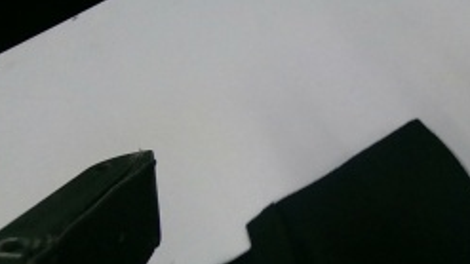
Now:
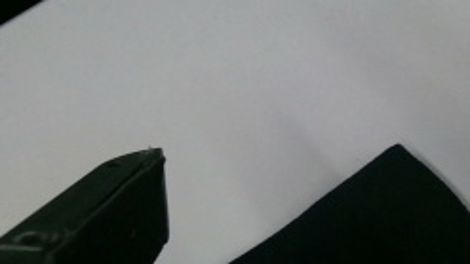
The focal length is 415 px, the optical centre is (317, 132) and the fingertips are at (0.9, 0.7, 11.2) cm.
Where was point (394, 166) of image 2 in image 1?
[411, 139]
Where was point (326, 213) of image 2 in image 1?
[342, 180]
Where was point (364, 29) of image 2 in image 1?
[391, 32]
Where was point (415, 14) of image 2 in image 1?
[434, 23]
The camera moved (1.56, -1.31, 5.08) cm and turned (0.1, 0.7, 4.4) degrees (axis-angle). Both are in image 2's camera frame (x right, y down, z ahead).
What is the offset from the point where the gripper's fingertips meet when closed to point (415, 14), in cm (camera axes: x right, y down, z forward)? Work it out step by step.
In image 1: (434, 23)
Lens distortion: small
Without the rotation = (434, 23) rotated by (-0.1, -0.7, -4.4) degrees = (420, 16)
Parallax in x = 420 − 415 = 5 px, too small to triangulate
Estimated depth ≈ 19.0 cm
Right of the camera = (x − centre x) × depth / focal length = (415 − 317) × 19.0 / 415 = 4.5 cm
Down from the camera = (y − centre y) × depth / focal length = (14 − 132) × 19.0 / 415 = -5.4 cm
Offset = (right, down, depth) − fingertips = (4.5, -5.4, 19.0) − (0.9, 0.7, 11.2) = (3.6, -6.1, 7.8) cm
Would closing now pinch that exact spot? no
